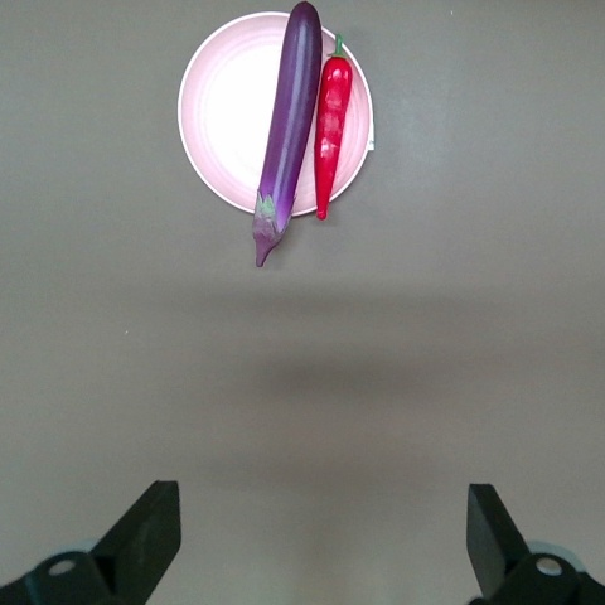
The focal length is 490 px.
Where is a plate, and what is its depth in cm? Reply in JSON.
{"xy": [228, 87], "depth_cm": 50.7}
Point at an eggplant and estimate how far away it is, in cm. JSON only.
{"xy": [300, 56], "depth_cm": 44.2}
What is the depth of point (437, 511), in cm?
61.1
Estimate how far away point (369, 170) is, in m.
0.532
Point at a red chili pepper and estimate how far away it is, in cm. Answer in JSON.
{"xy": [337, 72], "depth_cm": 47.6}
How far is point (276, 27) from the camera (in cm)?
48.9
